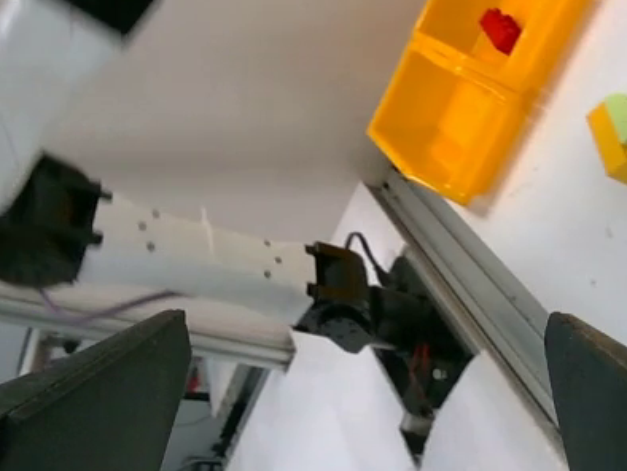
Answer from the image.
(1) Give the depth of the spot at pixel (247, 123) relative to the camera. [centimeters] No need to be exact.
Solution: Roughly 84 cm from the viewpoint.
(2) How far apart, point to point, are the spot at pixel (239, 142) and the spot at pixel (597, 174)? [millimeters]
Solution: approx 491 mm
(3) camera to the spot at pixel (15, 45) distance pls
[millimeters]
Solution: 376 mm from the camera.
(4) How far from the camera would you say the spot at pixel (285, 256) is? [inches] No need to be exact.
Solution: Its depth is about 23 in.
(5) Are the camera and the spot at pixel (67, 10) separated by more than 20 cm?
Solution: Yes
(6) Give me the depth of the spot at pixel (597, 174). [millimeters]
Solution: Around 487 mm.
